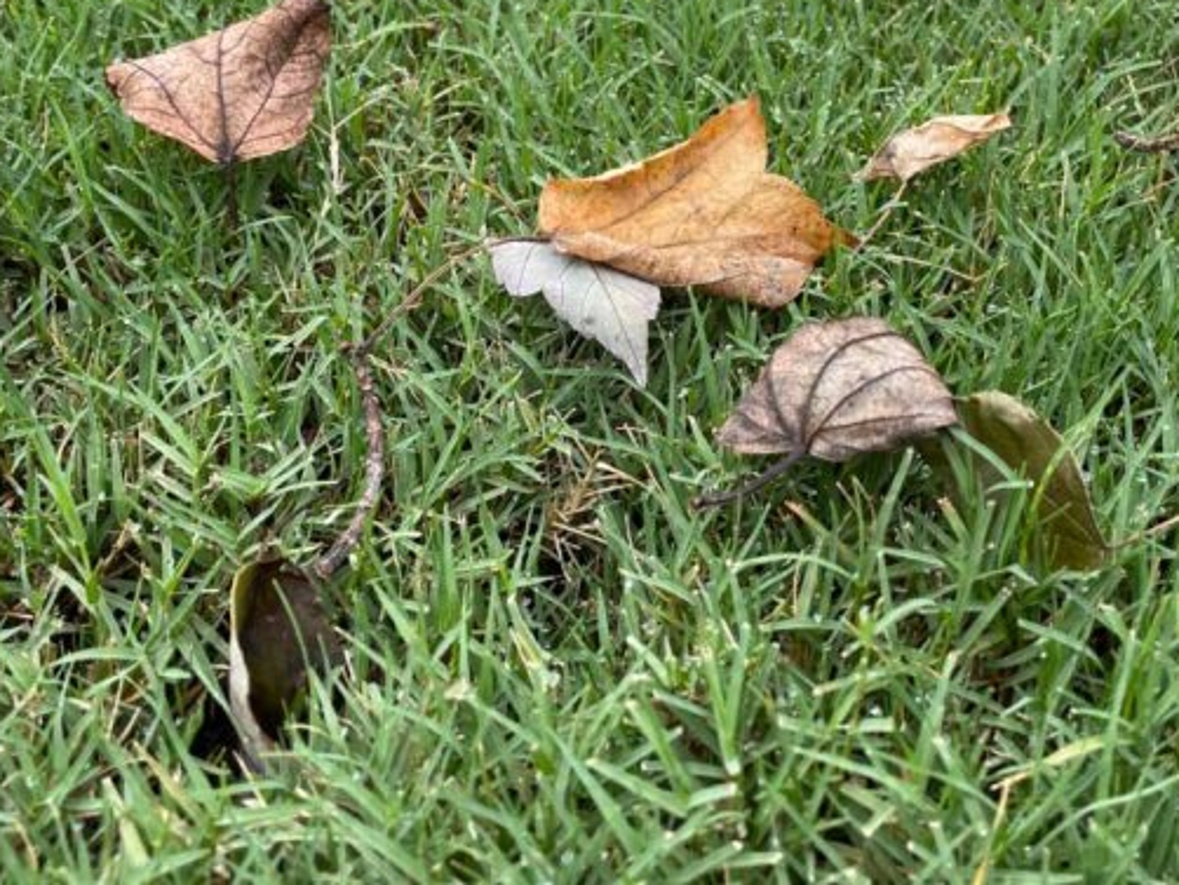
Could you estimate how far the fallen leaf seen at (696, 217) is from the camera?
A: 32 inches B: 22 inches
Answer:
B: 22 inches
